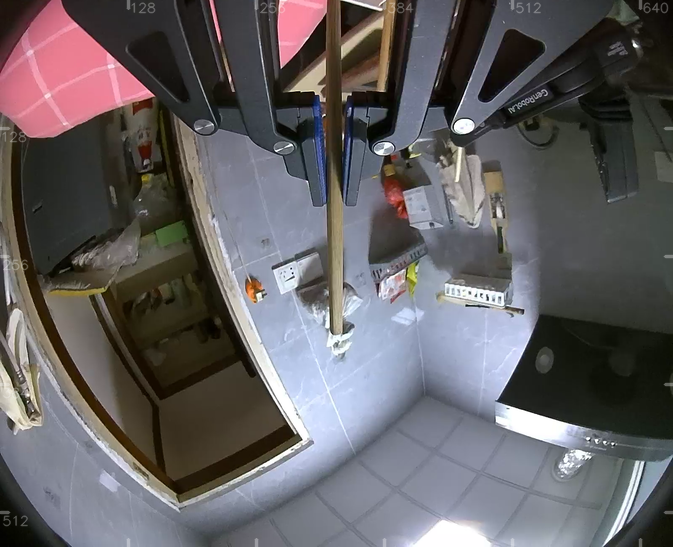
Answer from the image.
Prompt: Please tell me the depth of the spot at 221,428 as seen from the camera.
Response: roughly 1.389 m

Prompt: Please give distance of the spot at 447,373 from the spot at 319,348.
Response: roughly 0.771 m

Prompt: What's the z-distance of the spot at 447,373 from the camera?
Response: roughly 1.221 m

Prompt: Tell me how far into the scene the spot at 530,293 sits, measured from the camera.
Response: roughly 0.742 m

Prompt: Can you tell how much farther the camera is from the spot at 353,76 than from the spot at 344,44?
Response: roughly 0.055 m

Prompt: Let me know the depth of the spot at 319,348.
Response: roughly 0.924 m

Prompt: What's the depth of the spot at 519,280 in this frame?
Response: roughly 0.767 m

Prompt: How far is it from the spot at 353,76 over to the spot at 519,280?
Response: roughly 0.833 m

